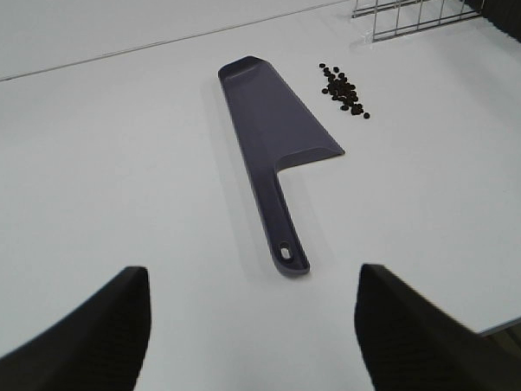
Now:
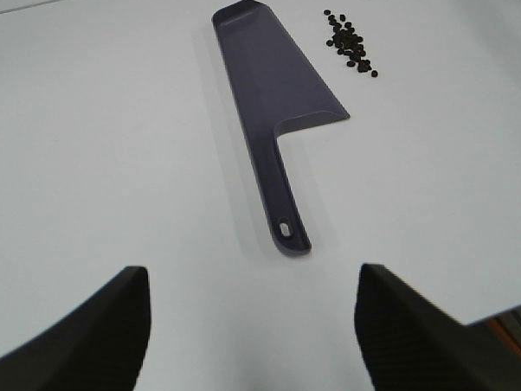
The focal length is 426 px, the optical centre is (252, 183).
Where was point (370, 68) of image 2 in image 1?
[363, 111]
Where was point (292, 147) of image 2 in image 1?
[292, 180]
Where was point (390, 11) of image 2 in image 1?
[379, 63]
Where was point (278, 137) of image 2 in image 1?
[278, 172]
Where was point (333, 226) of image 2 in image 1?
[331, 249]
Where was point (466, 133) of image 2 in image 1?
[454, 164]
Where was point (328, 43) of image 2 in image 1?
[323, 91]
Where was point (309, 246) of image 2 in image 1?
[308, 267]
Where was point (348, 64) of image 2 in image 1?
[342, 108]
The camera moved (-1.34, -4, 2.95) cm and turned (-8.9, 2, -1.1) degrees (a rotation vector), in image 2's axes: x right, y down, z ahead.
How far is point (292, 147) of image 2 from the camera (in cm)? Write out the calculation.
Same point in image 1: (292, 180)
Lens distortion: small
Without the rotation = (292, 180) rotated by (8.9, -2, 1.1) degrees = (278, 114)
Parallax in y = 114 - 147 = -33 px
Pixels from centre = 114 - 183 = -69 px
Depth = (focal length × move down - pixels from centre × move ahead) / parallax = (426 × (-4) - (-69) × 2.95) / (-33) = (-1704 - (-203.55)) / (-33) = -1500.45 / (-33) = 45.5 cm
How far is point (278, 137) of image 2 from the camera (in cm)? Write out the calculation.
Same point in image 1: (278, 172)
Lens distortion: small
Without the rotation = (278, 172) rotated by (8.9, -2, 1.1) degrees = (264, 105)
Parallax in y = 105 - 137 = -32 px
Pixels from centre = 105 - 183 = -78 px
Depth = (focal length × move down - pixels from centre × move ahead) / parallax = (426 × (-4) - (-78) × 2.95) / (-32) = (-1704 - (-230.1)) / (-32) = -1473.9 / (-32) = 46.1 cm
